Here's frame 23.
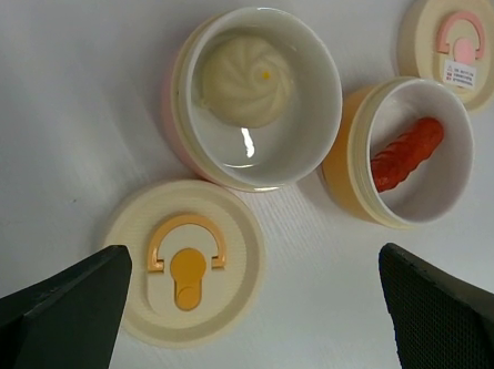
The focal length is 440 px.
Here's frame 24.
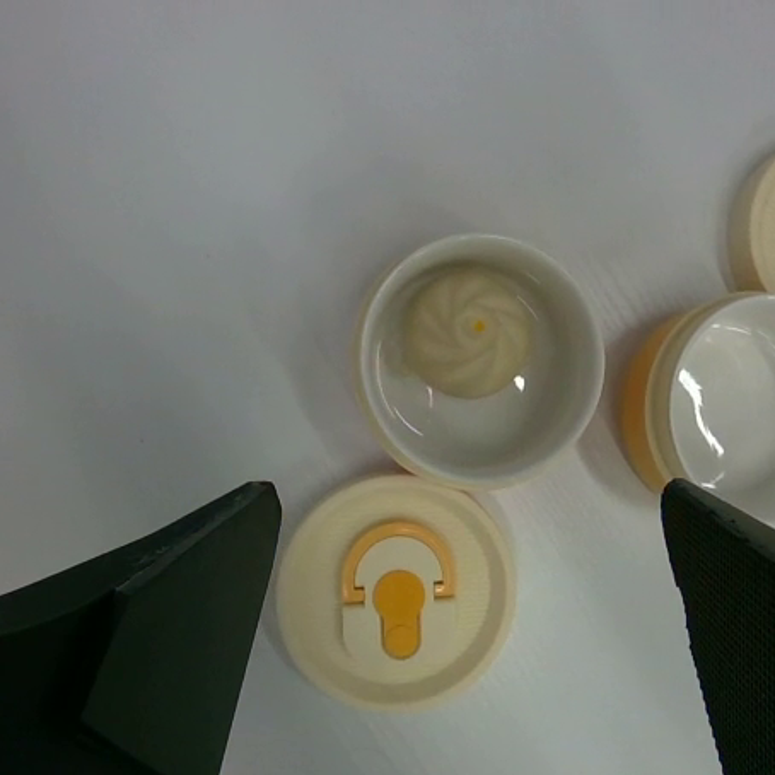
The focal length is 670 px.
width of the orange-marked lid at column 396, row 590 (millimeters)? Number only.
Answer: 113
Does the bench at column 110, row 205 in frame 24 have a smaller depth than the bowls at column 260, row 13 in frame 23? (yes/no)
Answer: No
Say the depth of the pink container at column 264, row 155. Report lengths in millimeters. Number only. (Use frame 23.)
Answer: 312
